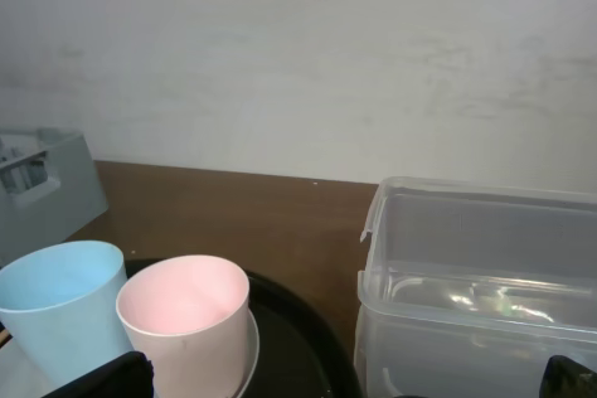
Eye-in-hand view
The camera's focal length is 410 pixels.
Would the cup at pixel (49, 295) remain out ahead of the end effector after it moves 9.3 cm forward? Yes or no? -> yes
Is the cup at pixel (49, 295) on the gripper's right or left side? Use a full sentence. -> Relative to my fingers, the cup at pixel (49, 295) is on my left.
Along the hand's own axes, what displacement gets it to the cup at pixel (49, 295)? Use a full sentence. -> Using the gripper's own axes, the move from the fingertips to the cup at pixel (49, 295) is 20.7 cm left, 9.0 cm down and 16.4 cm forward.
